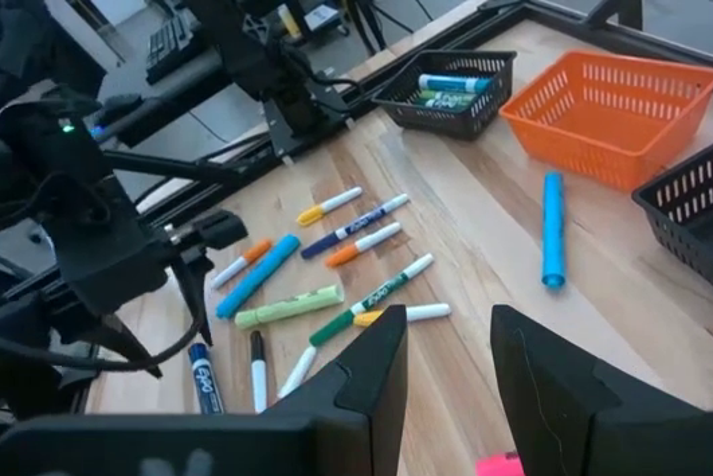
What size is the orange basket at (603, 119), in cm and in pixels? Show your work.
Real size ~ 16.4 cm
Opposite edges: (505, 104), (693, 133)
Apparent size = sqrt((693 - 505)**2 + (133 - 104)**2) = 190 px
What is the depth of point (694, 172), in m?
0.310
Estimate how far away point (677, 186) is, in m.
0.311
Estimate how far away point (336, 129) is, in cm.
64.2
